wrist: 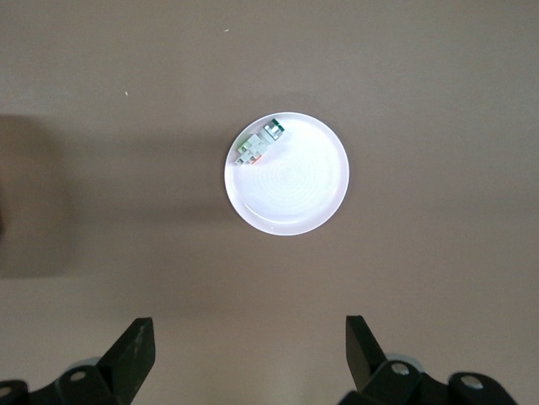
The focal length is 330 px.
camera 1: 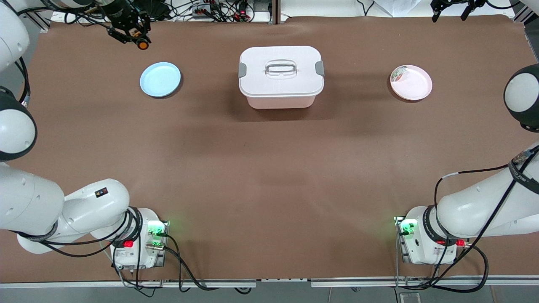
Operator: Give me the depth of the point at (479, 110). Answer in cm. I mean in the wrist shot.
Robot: 48 centimeters
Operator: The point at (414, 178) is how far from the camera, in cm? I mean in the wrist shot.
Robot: 50 centimeters
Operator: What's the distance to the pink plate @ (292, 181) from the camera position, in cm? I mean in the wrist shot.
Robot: 50 centimeters
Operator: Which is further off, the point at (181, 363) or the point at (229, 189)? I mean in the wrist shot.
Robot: The point at (181, 363)
